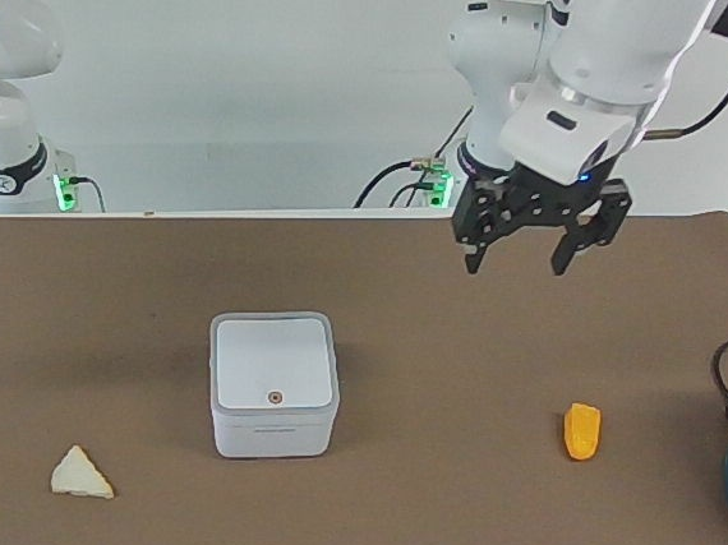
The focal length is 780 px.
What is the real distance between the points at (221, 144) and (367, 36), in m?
0.43
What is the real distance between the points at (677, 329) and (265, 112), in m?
1.08
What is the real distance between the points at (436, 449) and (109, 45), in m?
1.18
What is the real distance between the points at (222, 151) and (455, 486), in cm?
122.8
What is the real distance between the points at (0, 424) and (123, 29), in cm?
101.9
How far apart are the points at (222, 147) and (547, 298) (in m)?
1.03
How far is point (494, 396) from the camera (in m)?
1.05
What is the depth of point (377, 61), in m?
1.75
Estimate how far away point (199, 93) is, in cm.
178.3
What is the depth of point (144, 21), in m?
1.64
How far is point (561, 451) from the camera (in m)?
1.00
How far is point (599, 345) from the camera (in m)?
1.10
